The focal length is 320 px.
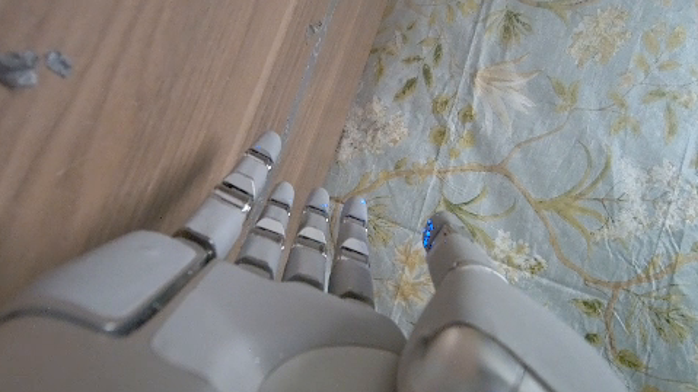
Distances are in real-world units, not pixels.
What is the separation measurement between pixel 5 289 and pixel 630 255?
0.66m

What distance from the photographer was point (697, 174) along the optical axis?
499 mm

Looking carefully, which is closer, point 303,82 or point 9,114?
point 9,114

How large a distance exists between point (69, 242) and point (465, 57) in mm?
575

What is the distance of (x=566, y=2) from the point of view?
1.760ft

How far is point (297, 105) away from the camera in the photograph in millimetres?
318

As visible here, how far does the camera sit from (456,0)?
57.4cm

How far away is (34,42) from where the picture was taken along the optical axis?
87mm

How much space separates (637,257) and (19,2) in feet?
2.19

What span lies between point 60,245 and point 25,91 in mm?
52

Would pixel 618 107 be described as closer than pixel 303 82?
No

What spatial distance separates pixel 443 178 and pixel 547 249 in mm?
182

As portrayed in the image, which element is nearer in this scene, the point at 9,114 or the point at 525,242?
the point at 9,114

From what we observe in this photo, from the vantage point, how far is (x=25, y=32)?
0.09 metres

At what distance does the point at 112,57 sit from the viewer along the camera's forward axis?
0.11m

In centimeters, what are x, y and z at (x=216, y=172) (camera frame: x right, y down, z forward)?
(-8.5, -1.4, 20.3)

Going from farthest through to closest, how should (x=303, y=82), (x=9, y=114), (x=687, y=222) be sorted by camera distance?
(x=687, y=222) > (x=303, y=82) > (x=9, y=114)

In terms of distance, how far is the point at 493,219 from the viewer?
20.57 inches

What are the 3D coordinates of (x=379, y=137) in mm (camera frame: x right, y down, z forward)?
(51, -91, 559)

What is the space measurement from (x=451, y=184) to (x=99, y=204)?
1.599 feet

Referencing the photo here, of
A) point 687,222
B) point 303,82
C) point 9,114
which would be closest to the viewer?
point 9,114

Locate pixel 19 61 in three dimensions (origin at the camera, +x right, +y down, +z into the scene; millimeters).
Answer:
(-90, -34, 84)

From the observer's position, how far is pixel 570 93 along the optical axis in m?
0.52
